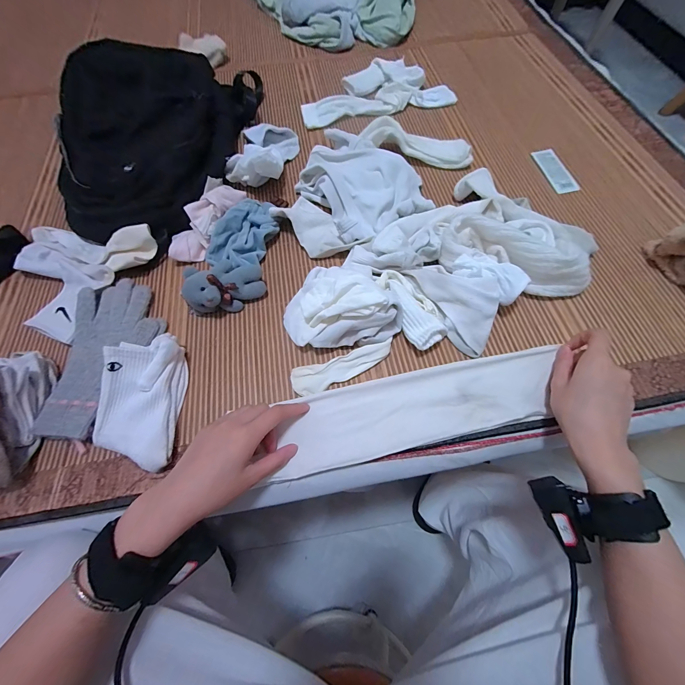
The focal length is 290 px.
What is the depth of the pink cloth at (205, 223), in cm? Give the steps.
Endpoints: (227, 185), (176, 261)
True size ~ 14.3 cm
Apparent size = sqrt((227 - 176)**2 + (261 - 185)**2) = 92 px
Depth = focal length * true size / apparent size = 290 * 14.3 / 92 = 45.1 cm
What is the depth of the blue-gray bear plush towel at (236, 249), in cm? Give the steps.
Endpoints: (241, 201), (240, 311)
True size ~ 16.4 cm
Apparent size = sqrt((241 - 240)**2 + (311 - 201)**2) = 110 px
Depth = focal length * true size / apparent size = 290 * 16.4 / 110 = 43.2 cm
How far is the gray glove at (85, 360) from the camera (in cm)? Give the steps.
Endpoints: (132, 279), (77, 440)
True size ~ 22.5 cm
Apparent size = sqrt((132 - 77)**2 + (440 - 279)**2) = 170 px
Depth = focal length * true size / apparent size = 290 * 22.5 / 170 = 38.4 cm
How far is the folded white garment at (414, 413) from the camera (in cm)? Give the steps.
Endpoints: (278, 443), (549, 379)
True size ~ 32.9 cm
Apparent size = sqrt((549 - 278)**2 + (443 - 379)**2) = 278 px
Depth = focal length * true size / apparent size = 290 * 32.9 / 278 = 34.3 cm
